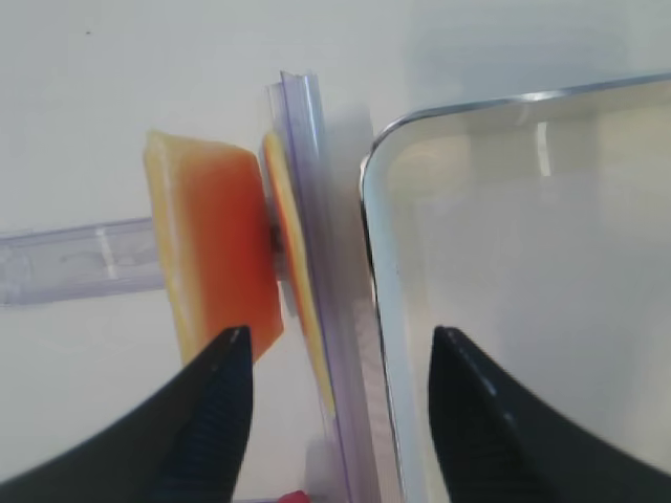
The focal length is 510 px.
fingertip proximity the cheese at (215, 246) or the tray at (503, 263) - The cheese
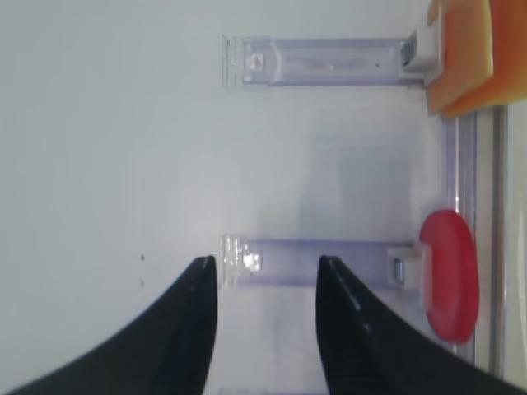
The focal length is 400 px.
fingertip proximity the red tomato slice at (449, 276) or the orange cheese slices at (465, 53) - The red tomato slice
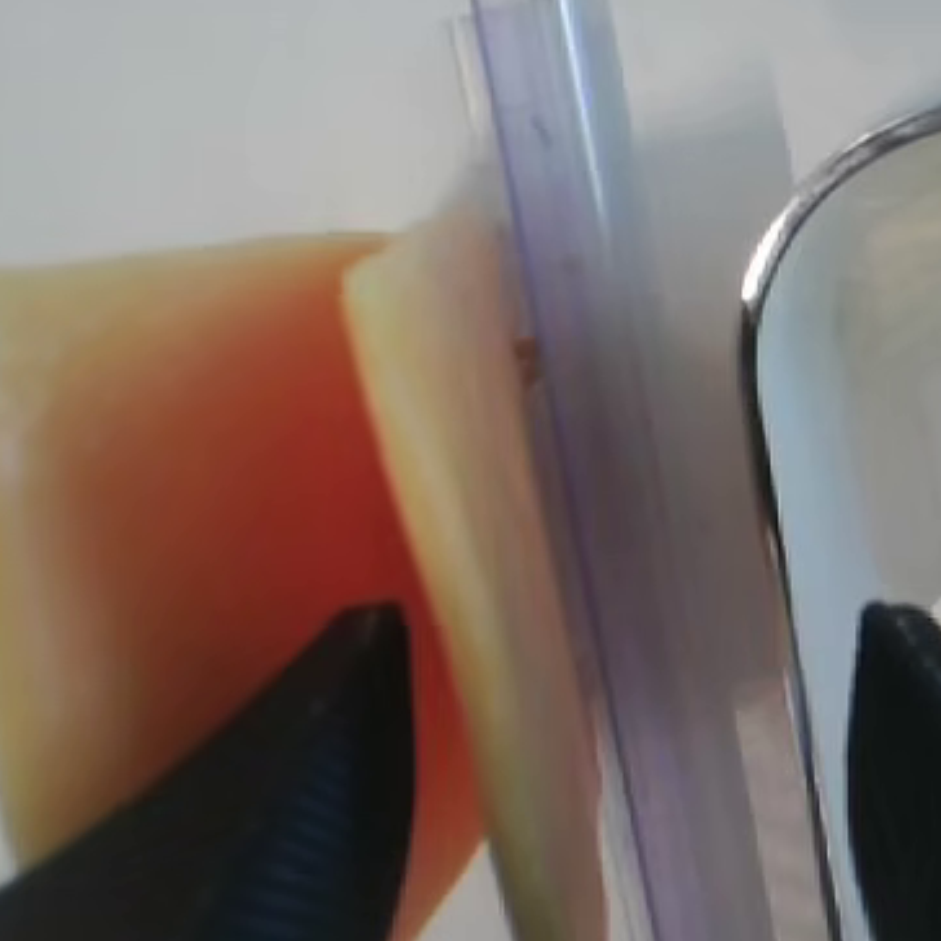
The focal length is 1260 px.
fingertip proximity the tray at (789, 471) or the cheese at (182, 652) - The cheese
